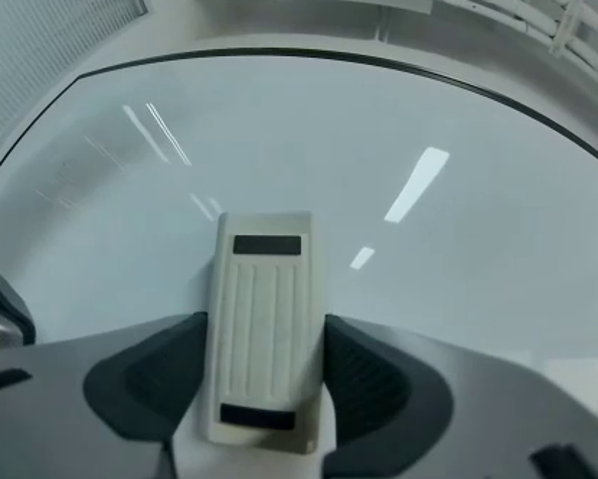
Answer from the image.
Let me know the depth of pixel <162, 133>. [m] Pixel <162, 133> sits about 0.183 m away.
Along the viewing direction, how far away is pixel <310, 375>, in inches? Depth: 3.5 in.
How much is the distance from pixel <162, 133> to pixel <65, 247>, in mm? Somewhere around 153 mm.
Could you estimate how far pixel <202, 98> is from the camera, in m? The depth is 0.203 m.
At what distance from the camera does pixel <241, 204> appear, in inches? About 5.9 in from the camera.
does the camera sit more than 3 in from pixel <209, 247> yes
